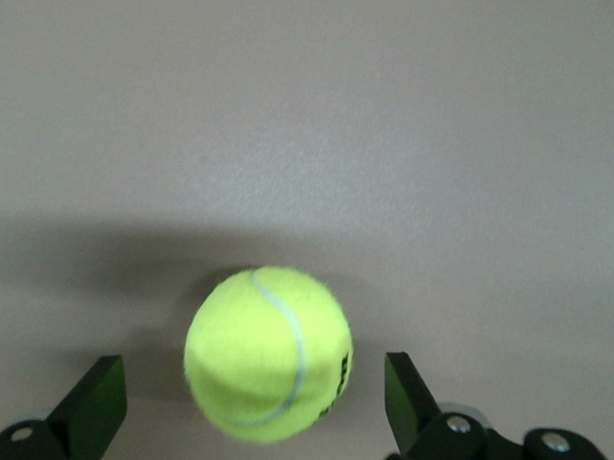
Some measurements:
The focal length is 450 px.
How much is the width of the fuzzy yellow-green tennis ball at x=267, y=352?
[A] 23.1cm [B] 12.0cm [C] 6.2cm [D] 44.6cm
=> [C]
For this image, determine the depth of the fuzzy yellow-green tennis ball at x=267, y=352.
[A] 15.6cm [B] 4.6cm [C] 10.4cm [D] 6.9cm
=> [A]
